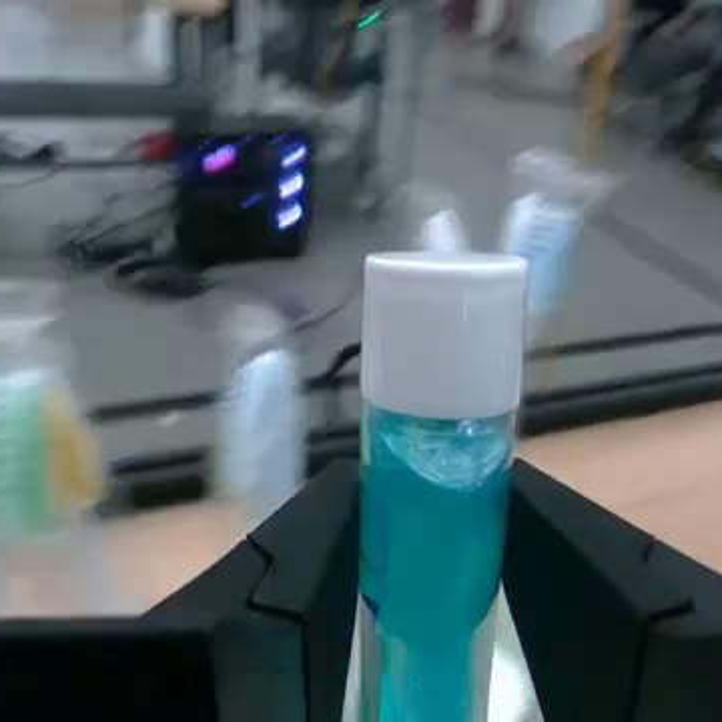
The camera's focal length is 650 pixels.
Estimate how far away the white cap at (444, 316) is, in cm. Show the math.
True size ≈ 2.0 cm
Edges: (441, 418), (446, 255)
Size in pixels = √((446 - 441)² + (418 - 255)²) = 163 px
Depth = focal length · true size / size in pixels = 650 · 2.0 / 163 = 8.0 cm
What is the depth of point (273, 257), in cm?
248.3
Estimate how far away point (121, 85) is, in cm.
217.3
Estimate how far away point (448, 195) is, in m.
3.232
